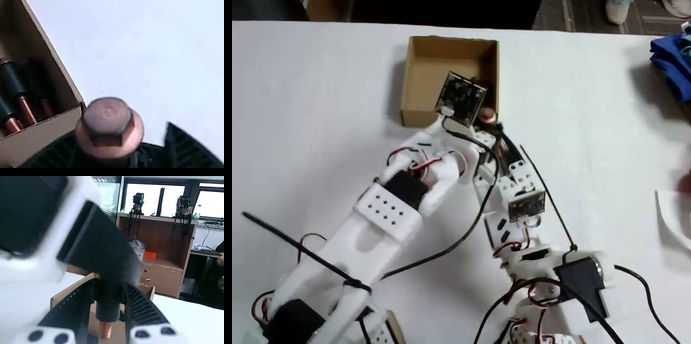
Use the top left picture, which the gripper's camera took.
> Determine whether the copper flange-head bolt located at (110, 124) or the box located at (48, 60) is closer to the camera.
the copper flange-head bolt
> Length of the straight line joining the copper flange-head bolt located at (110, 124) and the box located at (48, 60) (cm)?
roughly 19.3 centimetres
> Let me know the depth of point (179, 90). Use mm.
roughly 321 millimetres
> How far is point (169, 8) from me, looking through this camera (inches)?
roughly 15.3 inches
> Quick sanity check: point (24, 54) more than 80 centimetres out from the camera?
nope
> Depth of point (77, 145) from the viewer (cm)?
roughly 11.2 centimetres
